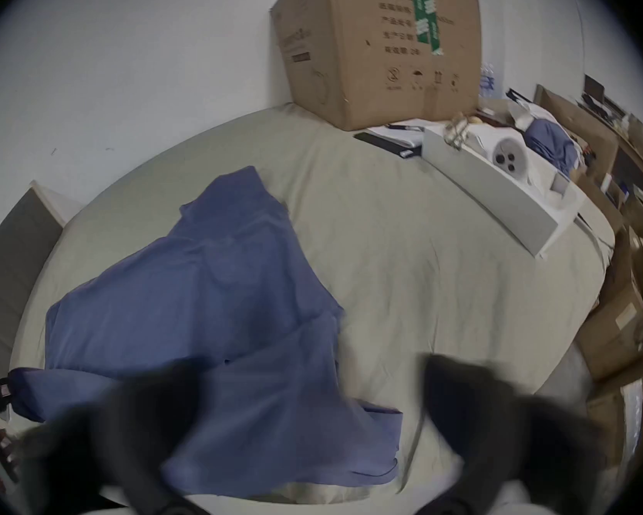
Input: What depth does the camera see the spot at (327, 304) at? Reply in plain English.
Output: The depth at the spot at (327, 304) is 20.5 centimeters.
Input: Tell me by how much the spot at (494, 248) is farther from the camera than the spot at (182, 348). Reply in plain English.
Output: Seen from the camera, the spot at (494, 248) lies further off than the spot at (182, 348) by about 4.2 centimeters.
Input: Depth order question: does the spot at (204, 120) come after the spot at (465, 193) going away from the camera?
Output: Yes.
